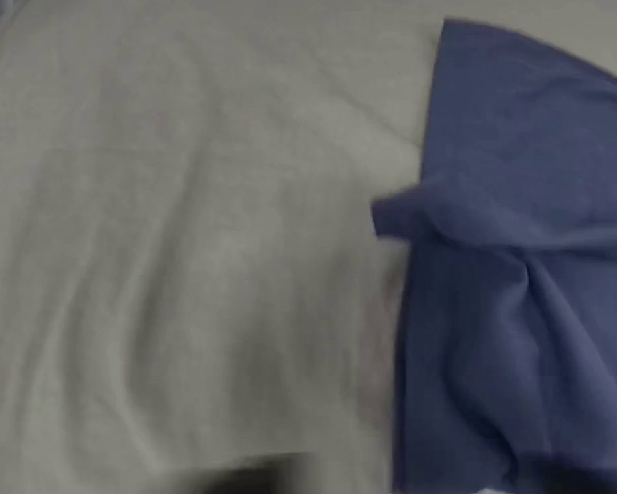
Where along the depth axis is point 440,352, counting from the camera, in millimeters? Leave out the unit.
148
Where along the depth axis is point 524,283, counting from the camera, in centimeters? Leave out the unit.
15.0
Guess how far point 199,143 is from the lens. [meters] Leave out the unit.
0.218
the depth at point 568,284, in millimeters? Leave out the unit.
154
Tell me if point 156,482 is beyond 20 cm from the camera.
no
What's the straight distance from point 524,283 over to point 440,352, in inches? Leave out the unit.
2.0
